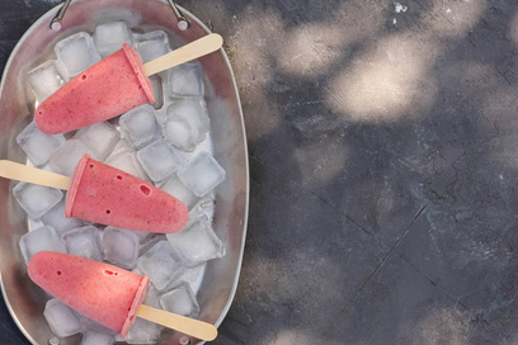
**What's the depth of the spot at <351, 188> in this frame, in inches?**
27.3 in.

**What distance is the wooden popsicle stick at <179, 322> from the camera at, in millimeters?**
623 mm.

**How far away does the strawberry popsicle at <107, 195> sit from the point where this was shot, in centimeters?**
60.1 cm.

